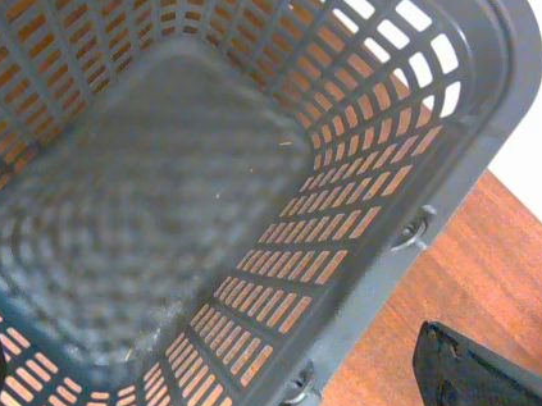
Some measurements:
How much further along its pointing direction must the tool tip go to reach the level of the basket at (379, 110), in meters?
0.287 meters ahead.
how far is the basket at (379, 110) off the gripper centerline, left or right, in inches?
That's 5.7 inches to the right.
